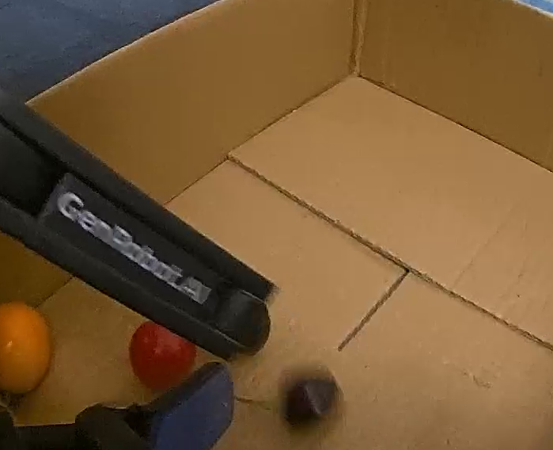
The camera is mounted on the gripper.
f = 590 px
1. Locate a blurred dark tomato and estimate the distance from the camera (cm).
column 312, row 395, 25 centimetres
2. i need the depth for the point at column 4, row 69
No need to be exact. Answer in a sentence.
The point at column 4, row 69 has a depth from the camera of 28 centimetres.
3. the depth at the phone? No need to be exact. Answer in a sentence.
This image doesn't seem to have a phone in it.
